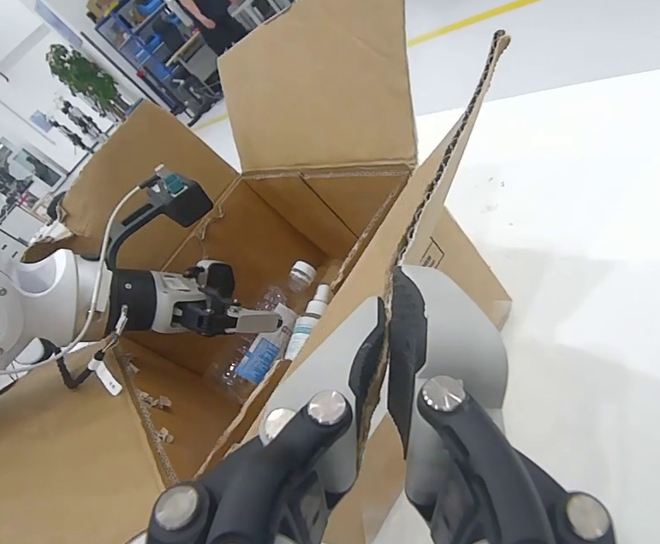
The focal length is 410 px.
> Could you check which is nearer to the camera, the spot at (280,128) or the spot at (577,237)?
the spot at (577,237)
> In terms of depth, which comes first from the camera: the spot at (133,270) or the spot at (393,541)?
the spot at (393,541)
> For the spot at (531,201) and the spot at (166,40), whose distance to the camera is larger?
the spot at (166,40)
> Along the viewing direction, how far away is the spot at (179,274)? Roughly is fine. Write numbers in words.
four hundred twenty-seven millimetres
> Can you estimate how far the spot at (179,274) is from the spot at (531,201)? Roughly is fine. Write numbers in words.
three hundred fifty-seven millimetres
